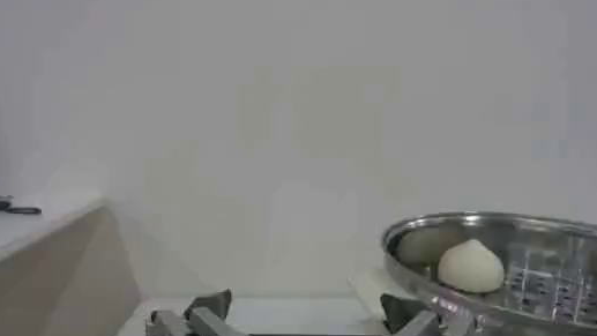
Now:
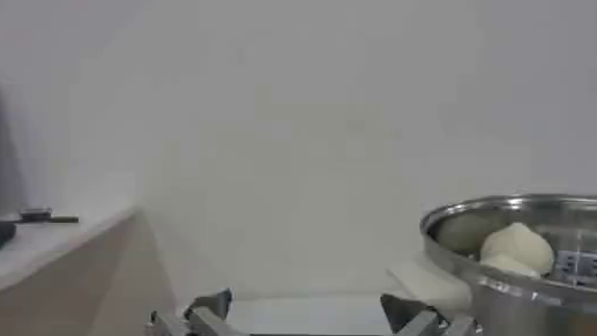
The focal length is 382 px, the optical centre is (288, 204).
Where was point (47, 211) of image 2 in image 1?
[8, 200]
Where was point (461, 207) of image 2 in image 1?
[421, 221]
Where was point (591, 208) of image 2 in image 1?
[540, 229]
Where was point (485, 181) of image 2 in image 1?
[449, 194]
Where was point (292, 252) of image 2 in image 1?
[260, 253]
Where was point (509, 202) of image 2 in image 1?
[467, 219]
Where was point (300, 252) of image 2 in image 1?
[268, 253]
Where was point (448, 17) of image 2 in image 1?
[424, 34]
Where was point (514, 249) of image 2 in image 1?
[469, 266]
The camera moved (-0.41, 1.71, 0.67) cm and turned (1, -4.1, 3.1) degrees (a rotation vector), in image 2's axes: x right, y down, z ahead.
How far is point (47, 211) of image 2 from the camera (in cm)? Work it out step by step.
Same point in image 1: (8, 200)
Lens distortion: small
Corrected for the turn = (8, 200) rotated by (-1, 4.1, -3.1) degrees = (48, 220)
Shift in y = 220 − 211 = 9 px, too small to triangulate
Depth ≈ 64.3 cm
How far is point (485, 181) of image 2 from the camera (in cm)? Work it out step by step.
Same point in image 1: (449, 194)
Lens distortion: small
Corrected for the turn = (449, 194) rotated by (-1, 4.1, -3.1) degrees = (482, 191)
Shift in y = 191 − 181 = 10 px
Pixels from centre = 191 − 204 = -13 px
Depth = (focal length × move down − pixels from centre × move ahead) / shift = (382 × 1.71 − (-13) × 0.67) / 10 = (653.22 − (-8.71)) / 10 = 661.93 / 10 = 66.2 cm
